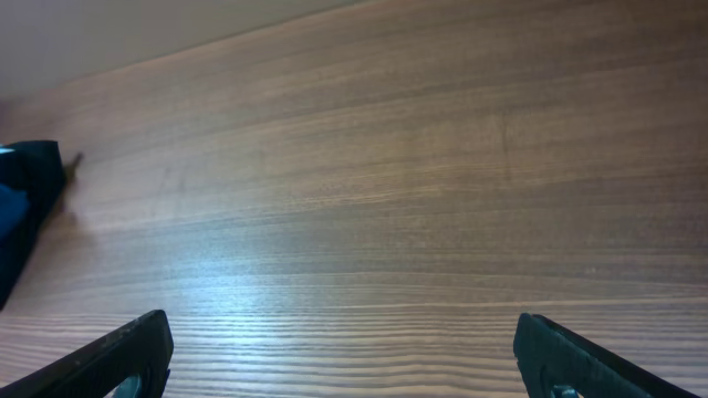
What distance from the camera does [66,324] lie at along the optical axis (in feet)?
1.531

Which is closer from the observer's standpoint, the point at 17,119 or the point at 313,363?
the point at 313,363

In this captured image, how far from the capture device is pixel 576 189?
14.13 inches

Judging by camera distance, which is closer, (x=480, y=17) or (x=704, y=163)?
(x=704, y=163)

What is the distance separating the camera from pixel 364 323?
1.179 ft

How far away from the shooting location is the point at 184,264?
1.496 ft

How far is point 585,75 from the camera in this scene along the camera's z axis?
41.5cm

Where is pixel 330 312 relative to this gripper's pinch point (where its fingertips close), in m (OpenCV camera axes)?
(-0.021, 0.084, 0.279)

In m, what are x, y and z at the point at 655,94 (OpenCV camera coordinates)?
(0.327, -0.111, 0.381)

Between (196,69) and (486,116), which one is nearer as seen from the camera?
(486,116)

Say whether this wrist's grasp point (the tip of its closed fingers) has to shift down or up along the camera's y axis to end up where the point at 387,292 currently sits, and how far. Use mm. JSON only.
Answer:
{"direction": "down", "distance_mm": 62}

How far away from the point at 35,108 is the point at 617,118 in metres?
1.032

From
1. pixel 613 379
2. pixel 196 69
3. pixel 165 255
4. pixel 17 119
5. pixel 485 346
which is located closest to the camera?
pixel 613 379

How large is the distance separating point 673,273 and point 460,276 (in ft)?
0.574

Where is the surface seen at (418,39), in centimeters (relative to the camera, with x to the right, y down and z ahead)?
(9.9, -23.1, 52.0)

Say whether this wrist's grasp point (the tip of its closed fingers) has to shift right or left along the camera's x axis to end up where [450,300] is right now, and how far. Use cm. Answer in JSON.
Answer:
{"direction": "right", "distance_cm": 9.7}

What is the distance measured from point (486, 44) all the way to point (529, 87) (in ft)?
0.311

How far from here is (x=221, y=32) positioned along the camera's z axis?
0.660 metres

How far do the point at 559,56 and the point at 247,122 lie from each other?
43.1 centimetres

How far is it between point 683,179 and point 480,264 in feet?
0.669

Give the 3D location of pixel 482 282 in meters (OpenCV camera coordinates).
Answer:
(0.127, 0.081, 0.344)

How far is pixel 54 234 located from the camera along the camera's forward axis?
0.553 metres

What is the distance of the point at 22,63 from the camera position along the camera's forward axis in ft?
2.400

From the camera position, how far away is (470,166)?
1.326ft

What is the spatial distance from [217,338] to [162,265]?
137mm

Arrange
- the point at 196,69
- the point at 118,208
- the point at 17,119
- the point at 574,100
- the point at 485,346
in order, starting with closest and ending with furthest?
the point at 485,346 < the point at 574,100 < the point at 118,208 < the point at 196,69 < the point at 17,119

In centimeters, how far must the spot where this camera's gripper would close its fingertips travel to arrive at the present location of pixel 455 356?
27.0
